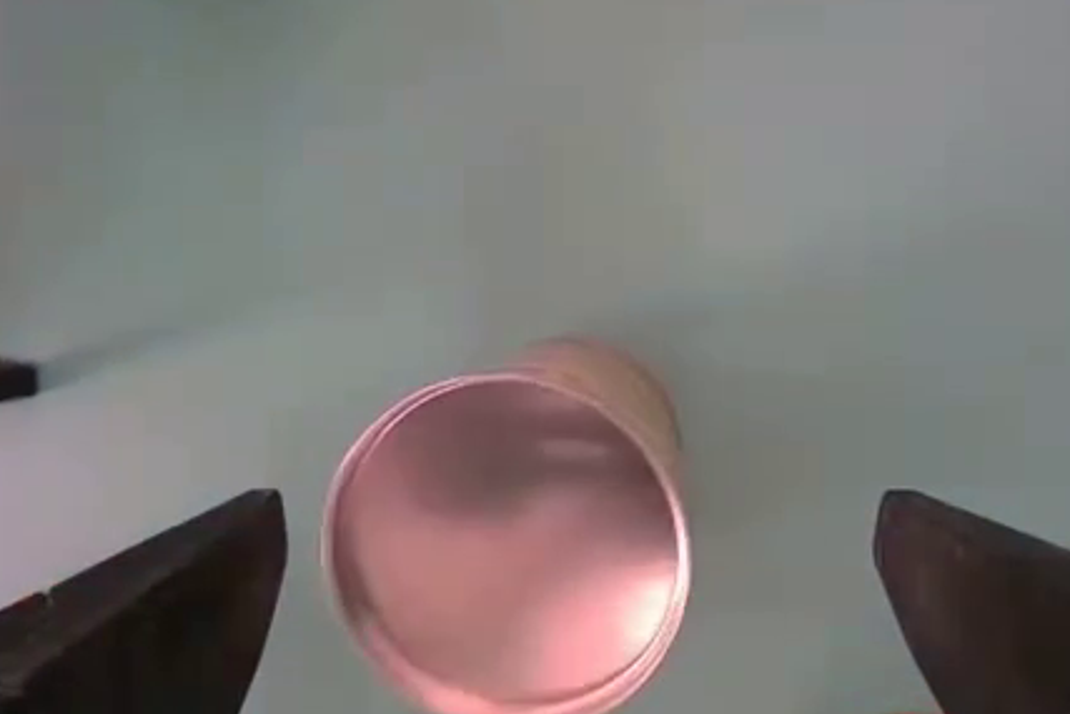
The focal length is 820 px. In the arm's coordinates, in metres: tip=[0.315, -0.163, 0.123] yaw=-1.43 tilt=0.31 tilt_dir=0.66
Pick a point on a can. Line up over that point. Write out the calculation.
Can: pixel (507, 562)
Where the gripper would land: (605, 456)
Gap right in the picture ≈ -0.019 m
Gap up in the picture ≈ -0.021 m
Picture right, in the arm's axes = (cos(yaw), sin(yaw)) = (cos(-1.43), sin(-1.43)) = (0.140, -0.990)
Picture up, in the arm's axes = (-sin(yaw), cos(yaw)) = (0.990, 0.140)
Move = gap right × picture right + gap up × picture up = -0.019 × (0.140, -0.990) + (-0.021) × (0.990, 0.140) = (-0.023, 0.016) m
Goal = tip + move = (0.315, -0.163) + (-0.023, 0.016) = (0.292, -0.147) m
Length of the move = √((-0.023)² + 0.016²) = 0.028 m
Lined up before the move (within 0.02 m)? 0.028 ≥ 0.02, so no
